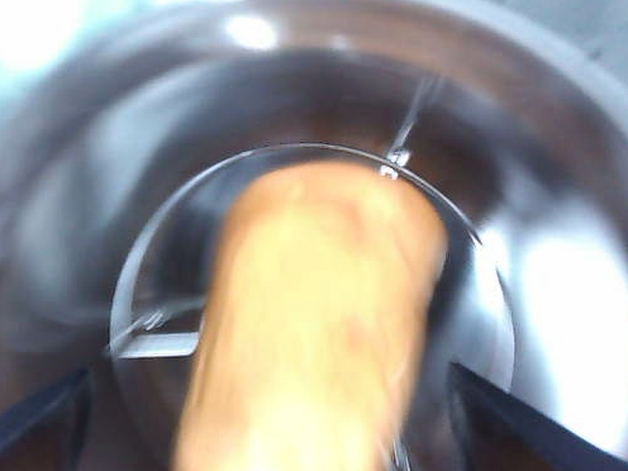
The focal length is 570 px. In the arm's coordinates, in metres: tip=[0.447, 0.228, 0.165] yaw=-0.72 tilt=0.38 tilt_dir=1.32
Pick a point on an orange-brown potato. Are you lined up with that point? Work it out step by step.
Orange-brown potato: pixel (304, 352)
Where the gripper would land: (274, 386)
Gap right in the picture ≈ 0.007 m
Gap up in the picture ≈ 0.010 m
Picture right, in the arm's axes = (cos(yaw), sin(yaw)) = (cos(-0.72), sin(-0.72)) = (0.752, -0.659)
Picture up, in the arm's axes = (-sin(yaw), cos(yaw)) = (0.659, 0.752)
Move = gap right × picture right + gap up × picture up = 0.007 × (0.752, -0.659) + 0.010 × (0.659, 0.752) = (0.012, 0.003) m
New position = tip + move = (0.447, 0.228) + (0.012, 0.003) = (0.459, 0.231) m
Length of the move = √(0.012² + 0.003²) = 0.012 m
Lined up (within 0.02 m)? 0.012 < 0.02, so yes
